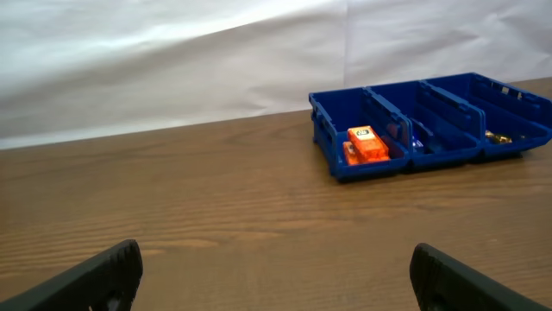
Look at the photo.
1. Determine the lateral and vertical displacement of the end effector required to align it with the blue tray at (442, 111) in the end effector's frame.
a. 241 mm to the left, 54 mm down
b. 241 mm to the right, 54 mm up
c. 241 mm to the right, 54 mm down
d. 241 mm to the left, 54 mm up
c.
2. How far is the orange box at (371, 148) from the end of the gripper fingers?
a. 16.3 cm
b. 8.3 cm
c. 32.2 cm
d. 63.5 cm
c.
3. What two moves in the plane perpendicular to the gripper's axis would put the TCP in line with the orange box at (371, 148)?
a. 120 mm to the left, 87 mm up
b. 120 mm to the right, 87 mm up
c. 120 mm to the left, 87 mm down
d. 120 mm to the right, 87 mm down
d.
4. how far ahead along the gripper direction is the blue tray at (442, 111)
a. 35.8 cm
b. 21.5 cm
a.
